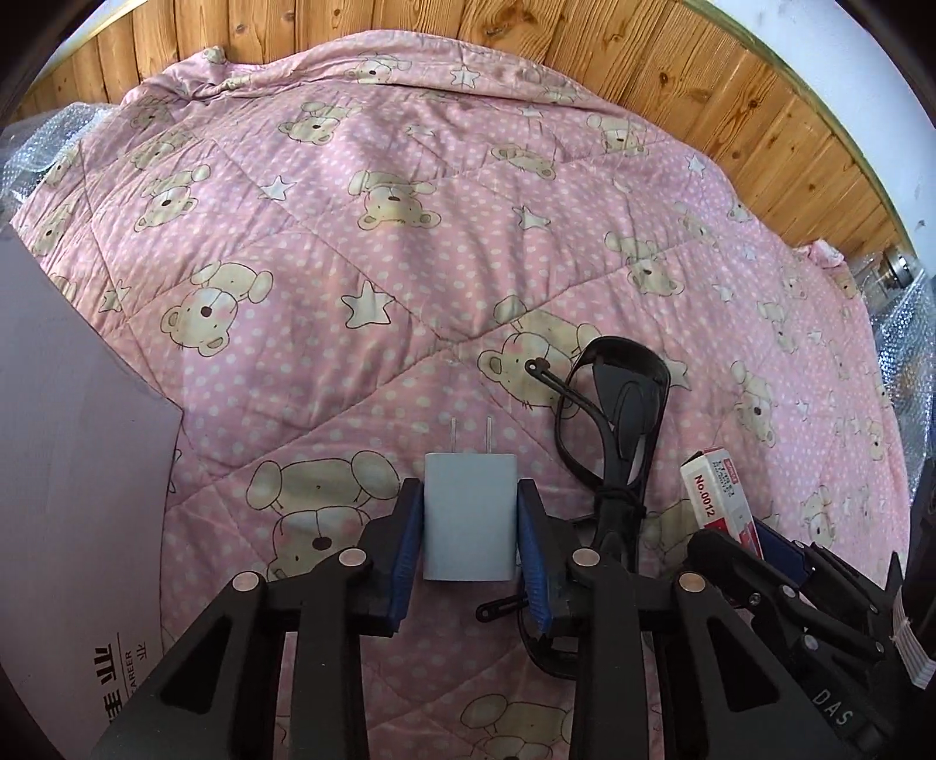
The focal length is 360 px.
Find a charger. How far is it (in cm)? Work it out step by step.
Position in the image: (469, 491)
Endpoints: (424, 498), (516, 499)
Span in pixels = sqrt((516 - 424)^2 + (499 - 498)^2) = 92 px
Actual span: about 2.9 cm
Distance = focal length * actual span / span in pixels = 360 * 2.9 / 92 = 11.3 cm
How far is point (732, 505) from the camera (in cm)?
11.5
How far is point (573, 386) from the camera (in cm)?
16.2
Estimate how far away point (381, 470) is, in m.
0.135
